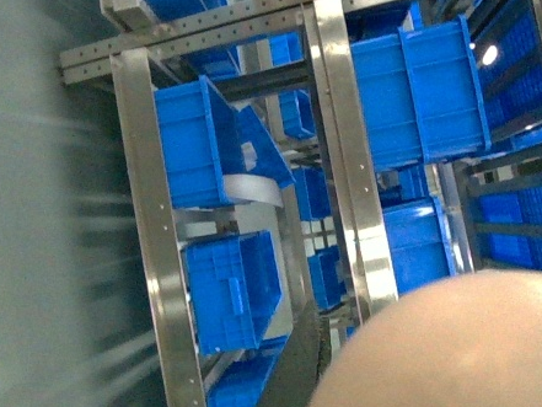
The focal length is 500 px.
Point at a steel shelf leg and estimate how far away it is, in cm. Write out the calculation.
Location: (173, 327)
Edges: (144, 269), (181, 263)
Span in pixels = √((181 − 144)² + (269 − 263)²) = 37 px
Physical span ≈ 9.5 cm
Distance = focal length × physical span ÷ span in pixels = 500 × 9.5 ÷ 37 = 128.4 cm
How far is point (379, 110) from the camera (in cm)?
127.5
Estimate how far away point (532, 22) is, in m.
1.267
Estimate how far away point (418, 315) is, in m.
0.075
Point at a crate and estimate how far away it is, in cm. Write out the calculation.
Location: (198, 132)
Edges: (190, 82), (212, 207)
Span in pixels = √((212 − 190)² + (207 − 82)²) = 127 px
Physical span ≈ 33.7 cm
Distance = focal length × physical span ÷ span in pixels = 500 × 33.7 ÷ 127 = 132.7 cm
